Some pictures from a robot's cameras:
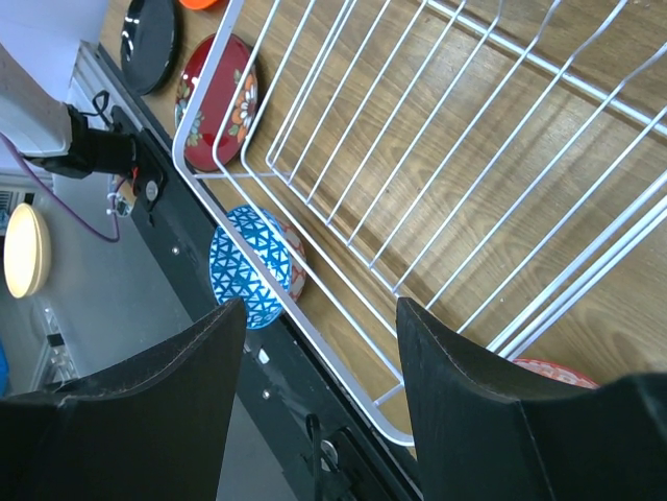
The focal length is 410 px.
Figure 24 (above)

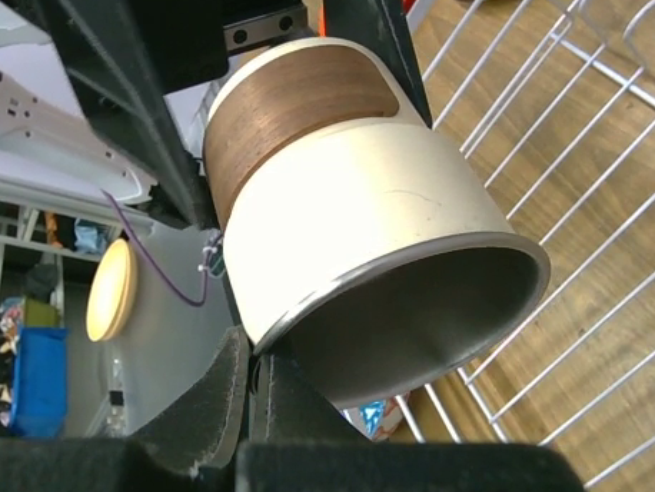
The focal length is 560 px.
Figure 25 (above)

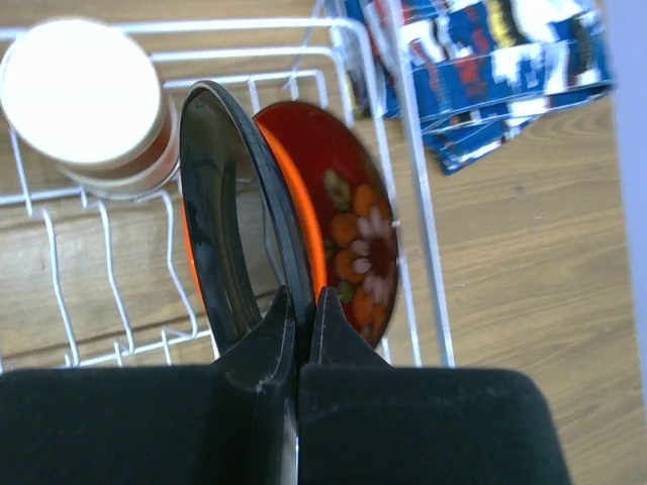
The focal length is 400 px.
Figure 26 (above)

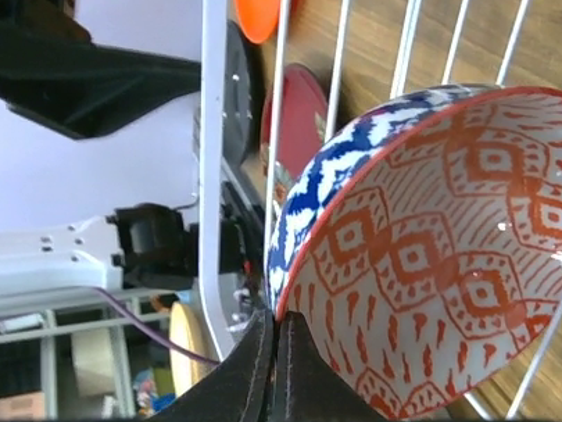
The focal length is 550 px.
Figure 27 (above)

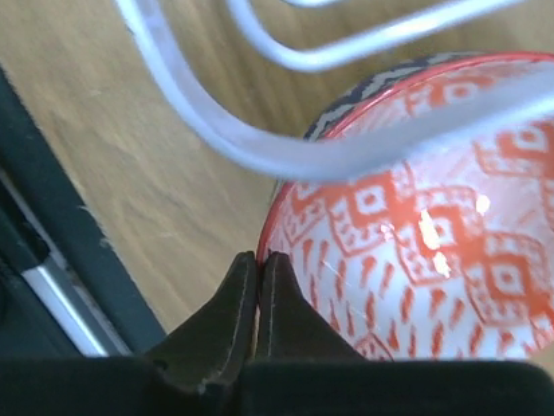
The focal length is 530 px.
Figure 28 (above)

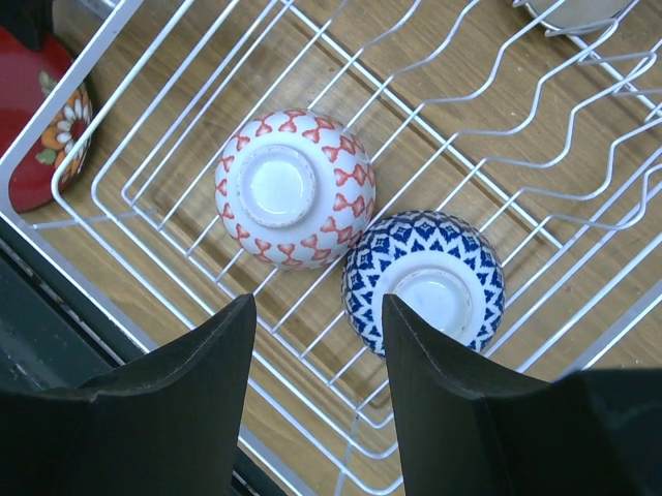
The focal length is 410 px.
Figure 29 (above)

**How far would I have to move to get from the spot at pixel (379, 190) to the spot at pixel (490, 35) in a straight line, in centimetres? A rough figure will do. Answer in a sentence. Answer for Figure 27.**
They're about 12 cm apart.

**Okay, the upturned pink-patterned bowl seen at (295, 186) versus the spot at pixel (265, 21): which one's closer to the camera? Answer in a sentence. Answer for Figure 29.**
That would be the upturned pink-patterned bowl seen at (295, 186).

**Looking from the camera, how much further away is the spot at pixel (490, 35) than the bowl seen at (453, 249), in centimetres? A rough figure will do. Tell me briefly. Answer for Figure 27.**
Roughly 5 cm.

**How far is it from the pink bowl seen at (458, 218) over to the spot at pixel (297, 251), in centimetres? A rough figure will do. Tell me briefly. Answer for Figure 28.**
6 cm

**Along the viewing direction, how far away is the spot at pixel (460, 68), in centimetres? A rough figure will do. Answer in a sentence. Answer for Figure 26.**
The spot at pixel (460, 68) sits about 30 cm away.

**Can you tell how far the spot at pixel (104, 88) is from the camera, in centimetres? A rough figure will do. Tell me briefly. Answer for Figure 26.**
Estimated at 17 cm.

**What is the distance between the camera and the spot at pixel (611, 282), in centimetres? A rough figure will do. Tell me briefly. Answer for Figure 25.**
Somewhere near 34 cm.

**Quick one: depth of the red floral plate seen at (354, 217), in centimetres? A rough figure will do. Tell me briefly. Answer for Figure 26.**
19 cm.

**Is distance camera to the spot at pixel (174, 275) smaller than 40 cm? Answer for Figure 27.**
no

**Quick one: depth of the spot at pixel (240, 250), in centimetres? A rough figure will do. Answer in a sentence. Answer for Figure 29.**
It's roughly 33 cm from the lens.

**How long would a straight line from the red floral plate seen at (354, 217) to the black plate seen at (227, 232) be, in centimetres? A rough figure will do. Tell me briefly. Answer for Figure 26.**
Looks like 6 cm.

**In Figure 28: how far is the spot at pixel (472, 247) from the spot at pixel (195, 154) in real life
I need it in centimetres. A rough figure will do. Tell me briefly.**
~10 cm

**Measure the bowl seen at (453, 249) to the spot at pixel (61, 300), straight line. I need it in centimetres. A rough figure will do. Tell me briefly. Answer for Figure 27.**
Estimated: 48 cm.

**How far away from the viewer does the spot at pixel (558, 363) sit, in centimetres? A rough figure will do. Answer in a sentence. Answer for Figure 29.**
The spot at pixel (558, 363) sits about 31 cm away.

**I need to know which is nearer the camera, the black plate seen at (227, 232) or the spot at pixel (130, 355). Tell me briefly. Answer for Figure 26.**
Going with the black plate seen at (227, 232).

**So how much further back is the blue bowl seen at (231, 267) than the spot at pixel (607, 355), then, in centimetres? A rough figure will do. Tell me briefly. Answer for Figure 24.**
Looks like 16 cm.

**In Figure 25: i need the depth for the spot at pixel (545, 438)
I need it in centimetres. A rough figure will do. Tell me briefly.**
About 35 cm.

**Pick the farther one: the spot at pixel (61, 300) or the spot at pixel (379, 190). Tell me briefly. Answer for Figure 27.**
The spot at pixel (61, 300).

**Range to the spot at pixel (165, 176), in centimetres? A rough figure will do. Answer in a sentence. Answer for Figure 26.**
The camera is 23 cm from the spot at pixel (165, 176).

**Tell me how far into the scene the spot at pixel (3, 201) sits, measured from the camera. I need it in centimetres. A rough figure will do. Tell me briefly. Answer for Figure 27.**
82 cm.

